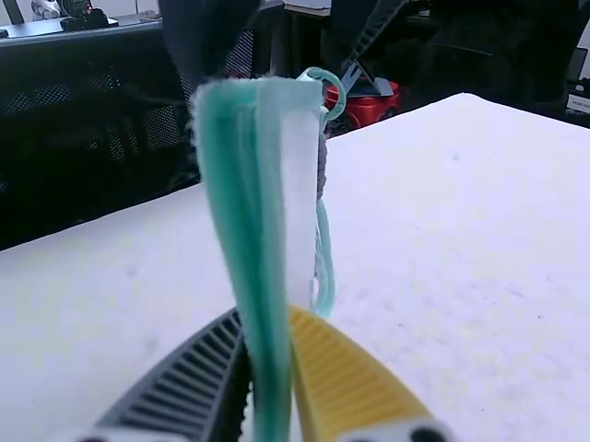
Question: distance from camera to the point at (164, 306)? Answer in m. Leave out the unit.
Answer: 0.358

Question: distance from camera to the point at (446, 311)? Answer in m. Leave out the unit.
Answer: 0.320

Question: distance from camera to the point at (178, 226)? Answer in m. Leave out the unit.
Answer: 0.449

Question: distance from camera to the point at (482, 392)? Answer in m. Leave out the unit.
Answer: 0.265

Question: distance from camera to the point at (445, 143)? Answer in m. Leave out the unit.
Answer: 0.530

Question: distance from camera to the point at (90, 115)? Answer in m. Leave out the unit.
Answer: 0.553

